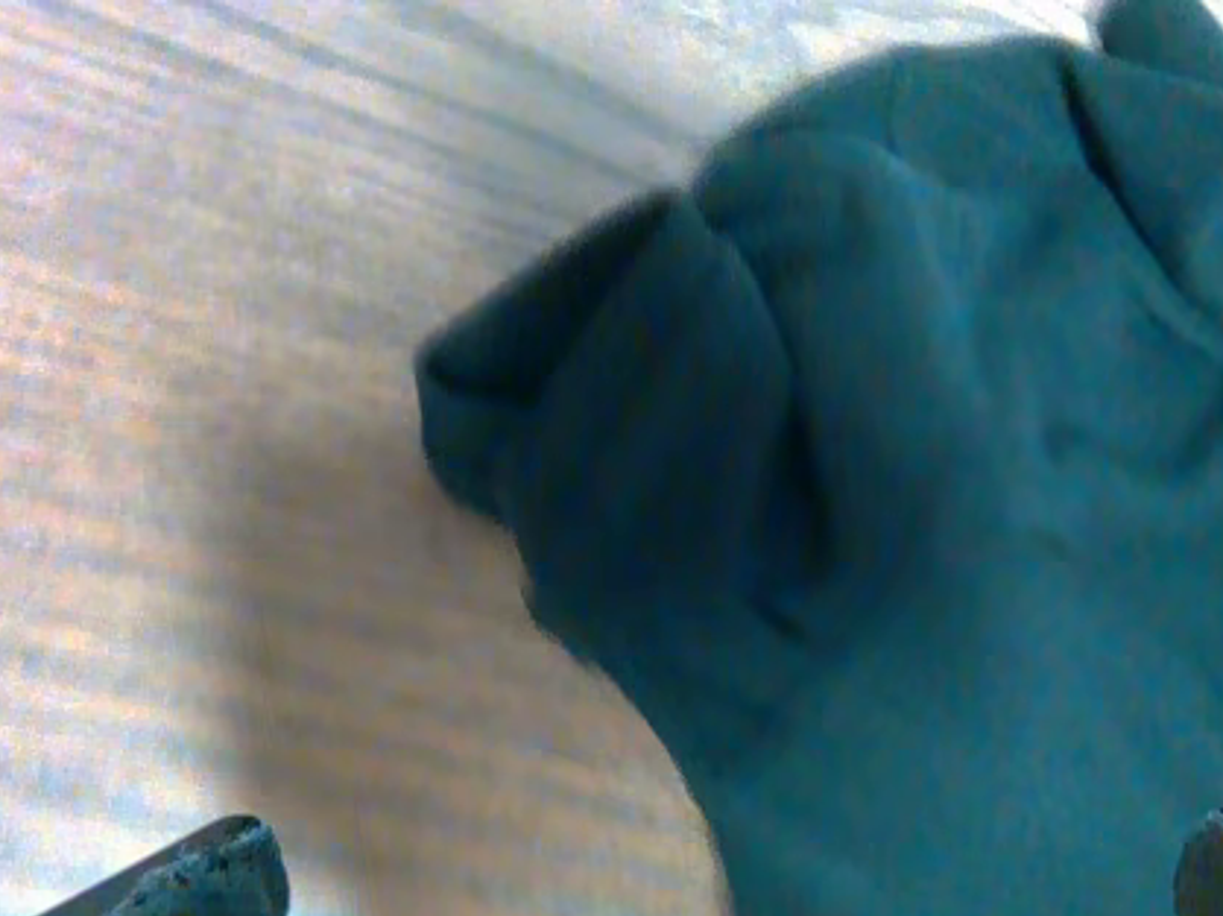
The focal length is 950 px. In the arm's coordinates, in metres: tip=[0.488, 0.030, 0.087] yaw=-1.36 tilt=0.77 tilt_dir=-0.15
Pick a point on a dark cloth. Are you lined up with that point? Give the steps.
Dark cloth: at (1057, 443)
Where the gripper would land if lowered vertically: (568, 820)
Gap right in the picture ≈ 0.113 m
Gap up in the picture ≈ 0.087 m
Picture right, in the arm's axes = (cos(yaw), sin(yaw)) = (cos(-1.36), sin(-1.36)) = (0.209, -0.978)
Picture up, in the arm's axes = (-sin(yaw), cos(yaw)) = (0.978, 0.209)
Move = gap right * picture right + gap up * picture up = 0.113 * (0.209, -0.978) + 0.087 * (0.978, 0.209) = (0.109, -0.092) m
New position = tip + move = (0.488, 0.030) + (0.109, -0.092) = (0.597, -0.062) m
Distance to move = sqrt(0.109^2 + (-0.092)^2) = 0.143 m
Lined up (within 0.02 m)? 0.143 >= 0.02, so no
